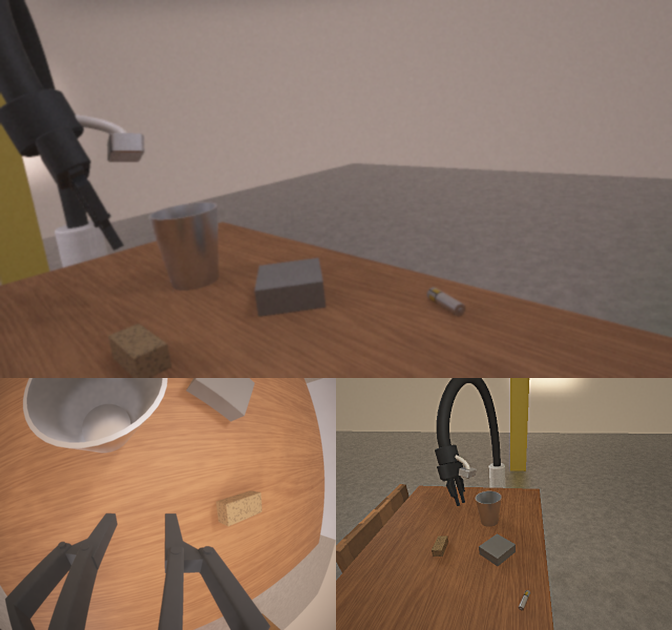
how far away is the spot at pixel (109,576) from the camera in this shot Answer: approximately 0.191 metres
Which of these two is further from the camera: the box near (239,507), the cup near (90,410)? Answer: the box
How far off is the spot at pixel (184,475) from whoever took this picture? Answer: approximately 0.197 metres
How far is the spot at pixel (221,627) located from the spot at pixel (109,576)? Answer: approximately 2.036 metres
Camera-to-spot at pixel (264,441) range? Answer: approximately 0.226 metres
Figure out whether the spot at pixel (210,420) or the spot at pixel (260,456) is nearer the camera. Answer: the spot at pixel (210,420)
Camera-to-spot at pixel (71,484) range? Answer: approximately 0.161 metres
In the actual world, the cup near (90,410) is how far from the box near (239,507)? Answer: approximately 0.225 metres
